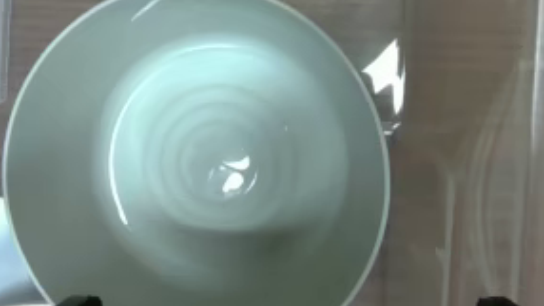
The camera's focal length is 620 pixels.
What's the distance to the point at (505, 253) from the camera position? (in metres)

0.251 m

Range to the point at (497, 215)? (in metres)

0.250 m

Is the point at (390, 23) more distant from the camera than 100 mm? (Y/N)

Y

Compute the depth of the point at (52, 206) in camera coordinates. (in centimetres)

21.7 cm

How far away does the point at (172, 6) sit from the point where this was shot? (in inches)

8.2 in

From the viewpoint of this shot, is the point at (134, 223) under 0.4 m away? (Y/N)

Y

